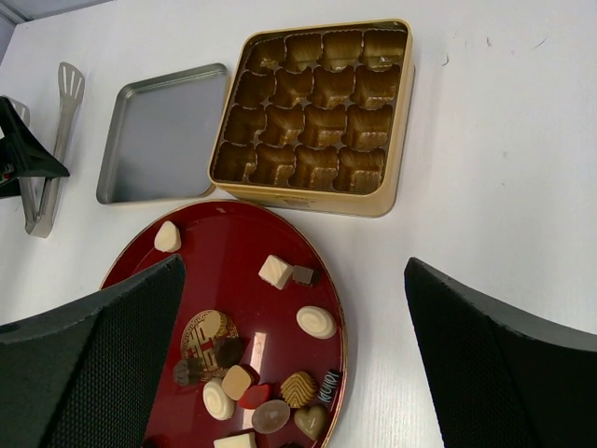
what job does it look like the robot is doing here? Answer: it looks like it's moving chocolates between the red plate and the divided tin.
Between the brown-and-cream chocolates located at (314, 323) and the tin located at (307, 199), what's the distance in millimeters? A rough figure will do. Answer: around 113 millimetres
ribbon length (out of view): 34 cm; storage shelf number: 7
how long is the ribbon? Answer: 34 cm
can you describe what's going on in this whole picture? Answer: a white table holds a round dark red plate scattered with assorted chocolates and candies, next to a gold tin with an empty divided insert. a flat grey metal lid or tray sits beside the tin, and metal tongs held by a black gripper show at the left edge. two big dark gripper fingers reach in from the bottom.
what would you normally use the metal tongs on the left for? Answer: they're for picking up and serving food without touching it.
